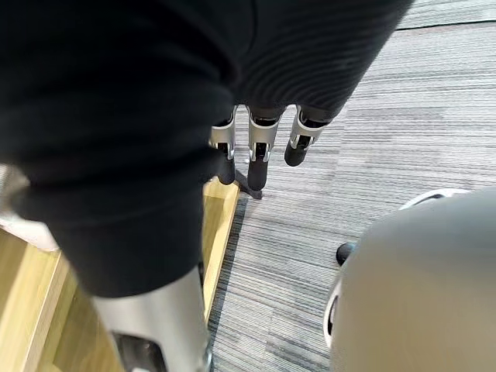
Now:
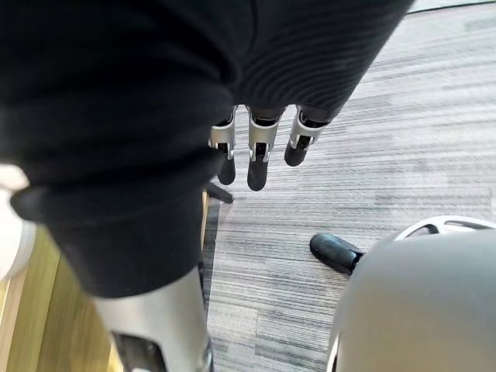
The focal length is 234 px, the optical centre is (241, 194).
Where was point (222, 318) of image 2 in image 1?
[237, 310]
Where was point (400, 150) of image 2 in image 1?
[448, 169]
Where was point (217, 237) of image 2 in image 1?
[241, 231]
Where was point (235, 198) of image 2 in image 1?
[264, 195]
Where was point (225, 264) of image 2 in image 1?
[246, 259]
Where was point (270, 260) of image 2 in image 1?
[292, 261]
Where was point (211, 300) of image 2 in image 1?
[228, 291]
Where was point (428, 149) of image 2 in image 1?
[479, 172]
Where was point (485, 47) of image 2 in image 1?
out of view
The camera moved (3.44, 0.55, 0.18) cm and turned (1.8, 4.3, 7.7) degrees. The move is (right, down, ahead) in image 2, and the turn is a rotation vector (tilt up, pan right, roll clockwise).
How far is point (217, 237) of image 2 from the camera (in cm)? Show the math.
In image 1: (241, 231)
Lens distortion: small
With the camera's turn undone = (241, 231) rotated by (-1.8, -4.3, -7.7) degrees = (229, 239)
Disparity in x = 229 - 217 = 12 px
Pixels from centre = 229 - 241 = -12 px
Depth = (focal length * move right - pixels from centre * move ahead) / disparity = (234 * 3.44 - (-12) * 0.18) / 12 = (804.96 - (-2.16)) / 12 = 807.12 / 12 = 67.3 cm
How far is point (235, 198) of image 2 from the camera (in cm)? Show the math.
In image 1: (264, 195)
Lens distortion: small
With the camera's turn undone = (264, 195) rotated by (-1.8, -4.3, -7.7) degrees = (247, 200)
Disparity in x = 247 - 235 = 12 px
Pixels from centre = 247 - 241 = 6 px
Depth = (focal length * move right - pixels from centre * move ahead) / disparity = (234 * 3.44 - 6 * 0.18) / 12 = (804.96 - 1.08) / 12 = 803.88 / 12 = 67.0 cm
